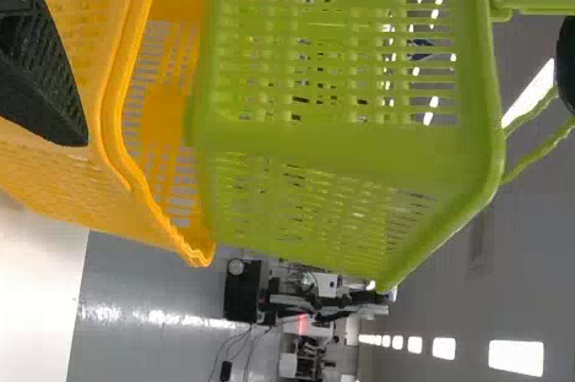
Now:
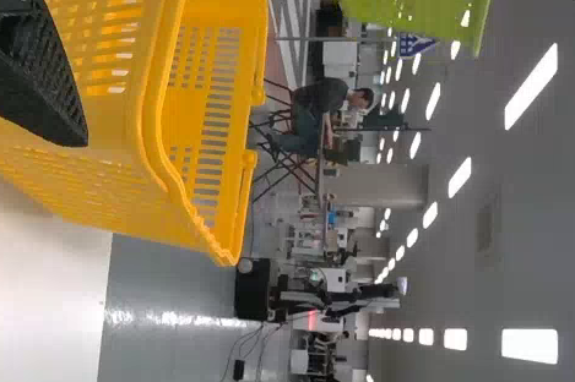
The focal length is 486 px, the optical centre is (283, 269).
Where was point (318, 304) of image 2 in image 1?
[307, 308]
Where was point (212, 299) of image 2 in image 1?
[202, 299]
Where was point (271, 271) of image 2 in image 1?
[262, 273]
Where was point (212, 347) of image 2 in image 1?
[199, 347]
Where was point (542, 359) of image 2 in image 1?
[528, 371]
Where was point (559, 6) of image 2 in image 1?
[558, 22]
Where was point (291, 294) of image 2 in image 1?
[280, 297]
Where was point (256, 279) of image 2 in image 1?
[247, 281]
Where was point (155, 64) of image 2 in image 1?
[119, 59]
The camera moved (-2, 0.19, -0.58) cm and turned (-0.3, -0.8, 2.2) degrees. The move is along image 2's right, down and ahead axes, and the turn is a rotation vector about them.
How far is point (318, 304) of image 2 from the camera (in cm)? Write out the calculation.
Same point in image 1: (307, 308)
Lens distortion: small
With the camera's turn undone = (307, 308) rotated by (0.3, 0.8, -2.2) degrees = (315, 304)
Parallax in x = 315 − 318 = -3 px, too small to triangulate
Estimated depth ≈ 462.9 cm
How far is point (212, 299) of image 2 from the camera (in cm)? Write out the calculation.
Same point in image 1: (202, 299)
Lens distortion: small
With the camera's turn undone = (202, 299) rotated by (0.3, 0.8, -2.2) degrees = (210, 299)
Parallax in x = 210 − 212 = -2 px, too small to triangulate
Estimated depth ≈ 380.2 cm
